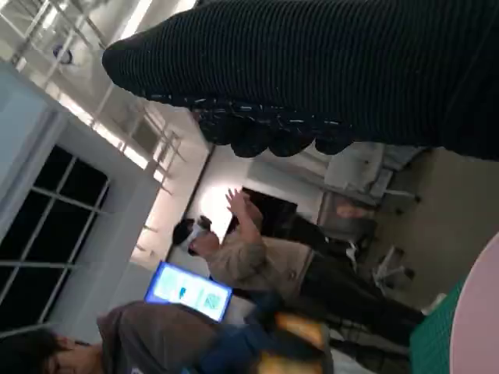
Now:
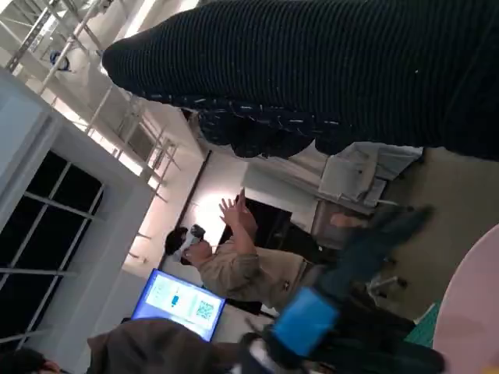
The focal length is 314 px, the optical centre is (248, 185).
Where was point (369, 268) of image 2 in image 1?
moved
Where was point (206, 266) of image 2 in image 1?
[213, 257]
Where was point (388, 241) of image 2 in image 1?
moved
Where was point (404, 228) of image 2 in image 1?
moved
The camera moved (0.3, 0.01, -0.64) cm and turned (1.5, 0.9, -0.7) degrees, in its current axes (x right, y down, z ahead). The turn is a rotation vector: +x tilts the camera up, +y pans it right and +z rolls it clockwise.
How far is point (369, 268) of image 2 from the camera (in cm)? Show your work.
In image 1: it moved, so can't triangulate
Depth ≈ 22.4 cm
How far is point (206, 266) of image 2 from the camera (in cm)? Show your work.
In image 1: (213, 257)
Lens distortion: small
Corrected for the turn = (213, 257) rotated by (-1.5, -0.9, 0.7) degrees = (207, 265)
Parallax in x = 207 - 206 = 1 px, too small to triangulate
Depth ≈ 136.7 cm
